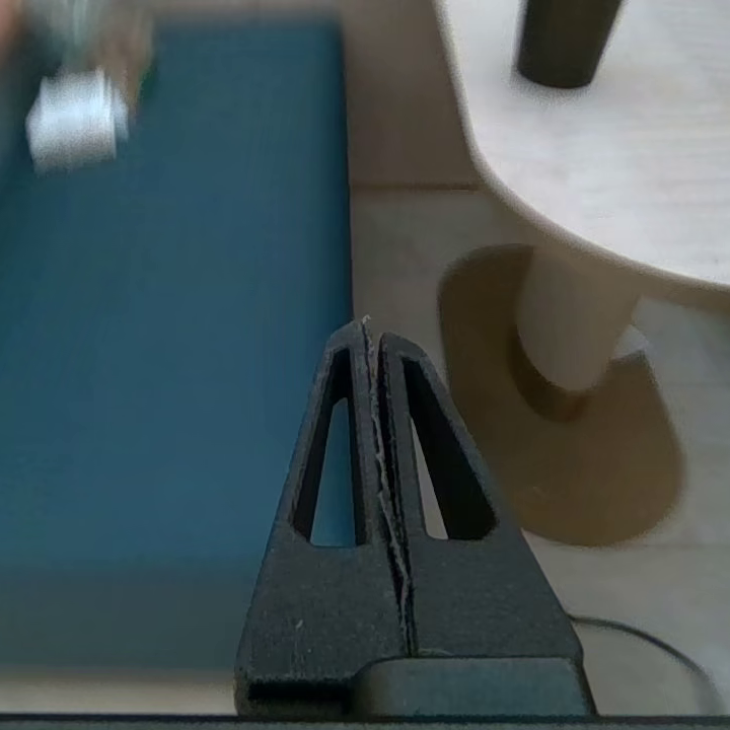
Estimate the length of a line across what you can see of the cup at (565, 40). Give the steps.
Actual size: about 6.1 cm
Endpoints: (520, 34), (605, 47)
Size in the image = sqrt((605 - 520)^2 + (47 - 34)^2) = 86 px
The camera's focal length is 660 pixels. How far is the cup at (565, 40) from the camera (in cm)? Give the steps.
Depth = focal length * actual size / size in the image = 660 * 6.1 / 86 = 46.8 cm
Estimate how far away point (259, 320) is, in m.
0.771
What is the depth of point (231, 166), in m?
0.978
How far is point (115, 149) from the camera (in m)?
1.027
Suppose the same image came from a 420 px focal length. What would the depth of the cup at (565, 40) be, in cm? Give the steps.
Depth = focal length * actual size / size in the image = 420 * 6.1 / 86 = 29.8 cm
